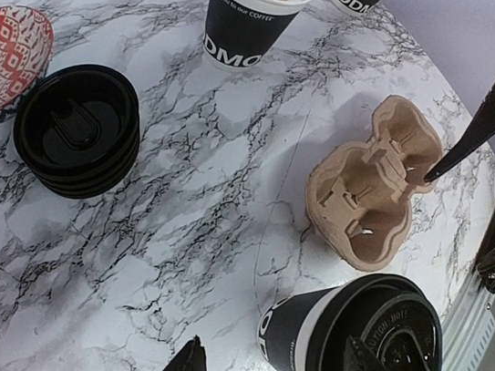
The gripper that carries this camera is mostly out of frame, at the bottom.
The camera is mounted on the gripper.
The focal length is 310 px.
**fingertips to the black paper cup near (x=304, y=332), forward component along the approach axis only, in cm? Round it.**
Around 4 centimetres forward.

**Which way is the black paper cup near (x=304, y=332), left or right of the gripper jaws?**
That's right.

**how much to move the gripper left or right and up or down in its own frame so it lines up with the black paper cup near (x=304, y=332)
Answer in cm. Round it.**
To center the black paper cup near (x=304, y=332) on the tool axis, the gripper moves 1 centimetre to the right and 3 centimetres down.

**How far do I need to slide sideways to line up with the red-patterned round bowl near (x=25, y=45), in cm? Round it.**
For the red-patterned round bowl near (x=25, y=45): 22 centimetres to the left.

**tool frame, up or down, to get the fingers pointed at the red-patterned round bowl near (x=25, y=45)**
In gripper coordinates, pointing straight at the red-patterned round bowl near (x=25, y=45) requires the gripper to move up.

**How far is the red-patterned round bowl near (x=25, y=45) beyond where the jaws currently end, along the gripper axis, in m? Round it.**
0.17 metres along the approach axis.

